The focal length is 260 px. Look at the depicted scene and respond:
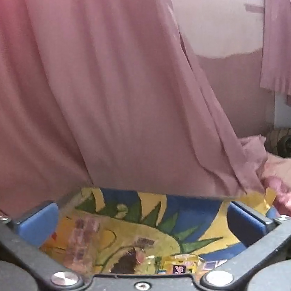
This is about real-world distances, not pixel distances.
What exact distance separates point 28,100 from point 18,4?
20.0 centimetres

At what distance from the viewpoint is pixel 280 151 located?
0.58 meters

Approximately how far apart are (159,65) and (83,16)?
17.7cm

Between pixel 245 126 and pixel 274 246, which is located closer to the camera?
pixel 274 246

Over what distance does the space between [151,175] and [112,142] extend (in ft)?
0.35

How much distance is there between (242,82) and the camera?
64.8 cm

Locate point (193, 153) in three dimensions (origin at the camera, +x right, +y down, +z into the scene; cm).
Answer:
(9.6, 1.6, 52.8)

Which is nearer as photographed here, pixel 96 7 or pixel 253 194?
pixel 253 194

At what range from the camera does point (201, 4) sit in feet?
1.87

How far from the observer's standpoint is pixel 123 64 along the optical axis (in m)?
0.52

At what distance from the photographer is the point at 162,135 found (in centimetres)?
53.7

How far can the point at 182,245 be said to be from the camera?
1.208 ft

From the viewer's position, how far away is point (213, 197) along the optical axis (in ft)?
1.43

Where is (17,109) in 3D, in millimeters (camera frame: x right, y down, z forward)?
(-242, -68, 457)

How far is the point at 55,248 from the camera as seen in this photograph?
14.57 inches

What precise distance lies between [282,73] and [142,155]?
1.469 ft

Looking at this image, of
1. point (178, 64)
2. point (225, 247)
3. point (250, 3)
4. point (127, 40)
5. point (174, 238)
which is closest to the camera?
point (225, 247)

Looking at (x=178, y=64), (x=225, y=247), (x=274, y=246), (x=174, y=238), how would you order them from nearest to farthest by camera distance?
(x=274, y=246), (x=225, y=247), (x=174, y=238), (x=178, y=64)

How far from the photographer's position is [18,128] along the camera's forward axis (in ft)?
1.53

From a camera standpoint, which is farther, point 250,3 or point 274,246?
point 250,3

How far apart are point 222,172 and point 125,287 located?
0.48m

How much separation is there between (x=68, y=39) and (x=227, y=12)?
0.41 metres

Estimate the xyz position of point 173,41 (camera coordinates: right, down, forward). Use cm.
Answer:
(4.8, -17.8, 42.5)
